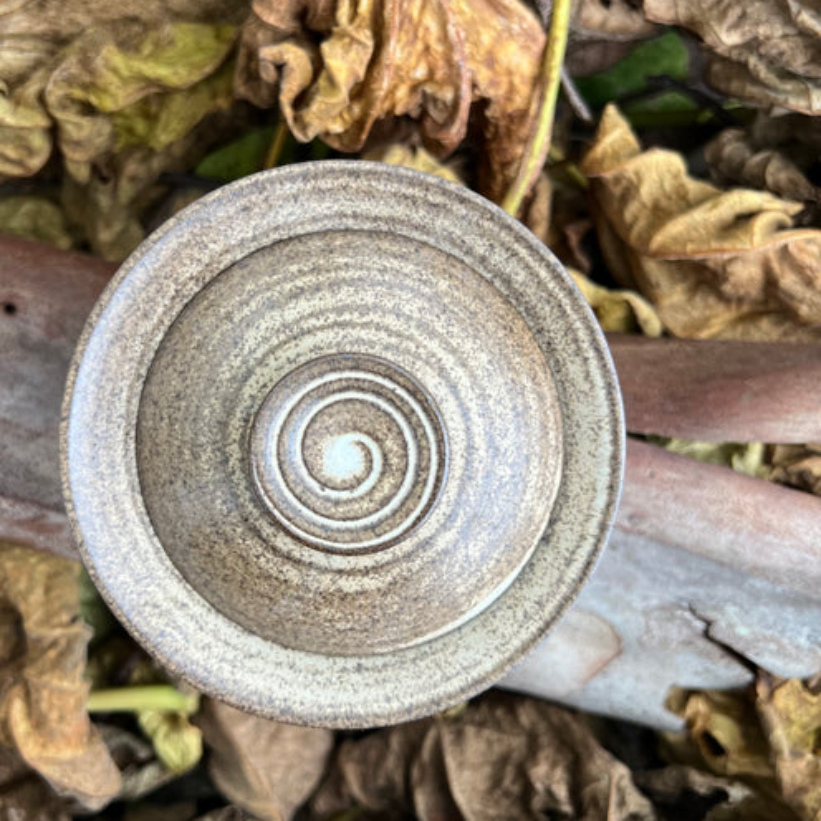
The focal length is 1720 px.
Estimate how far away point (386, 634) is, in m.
0.281
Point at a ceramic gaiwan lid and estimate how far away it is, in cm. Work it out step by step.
Position in the image: (341, 446)
Edges: (252, 709), (431, 177)
Apparent size = √((431 - 252)² + (709 - 177)²) = 561 px
Physical size ≈ 9.1 cm
Distance from the camera = focal length × physical size / apparent size = 1720 × 9.1 / 561 = 27.9 cm
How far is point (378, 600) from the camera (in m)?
0.278
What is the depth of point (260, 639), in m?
0.284
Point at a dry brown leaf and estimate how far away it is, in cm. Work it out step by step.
Position in the image: (502, 785)
Edges: (336, 758), (654, 815)
Apparent size = √((654 - 336)² + (815 - 758)²) = 323 px
Physical size ≈ 6.4 cm
Distance from the camera = focal length × physical size / apparent size = 1720 × 6.4 / 323 = 34.1 cm
